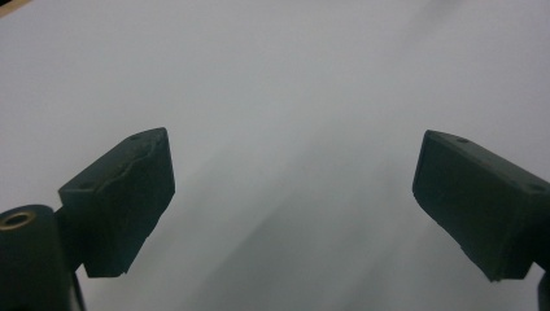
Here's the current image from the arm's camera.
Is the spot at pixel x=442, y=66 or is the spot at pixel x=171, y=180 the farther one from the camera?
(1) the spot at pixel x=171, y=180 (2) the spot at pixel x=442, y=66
(2)

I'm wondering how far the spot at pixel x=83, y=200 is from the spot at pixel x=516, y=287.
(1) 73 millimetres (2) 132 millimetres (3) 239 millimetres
(2)

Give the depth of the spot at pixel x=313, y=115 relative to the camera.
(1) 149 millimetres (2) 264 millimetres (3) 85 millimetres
(1)

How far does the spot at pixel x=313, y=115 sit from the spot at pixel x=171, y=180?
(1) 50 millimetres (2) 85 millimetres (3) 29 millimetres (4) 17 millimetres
(2)

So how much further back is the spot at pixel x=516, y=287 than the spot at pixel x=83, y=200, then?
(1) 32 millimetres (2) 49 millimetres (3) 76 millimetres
(1)

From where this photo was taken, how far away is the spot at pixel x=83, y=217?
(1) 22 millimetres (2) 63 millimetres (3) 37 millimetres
(2)

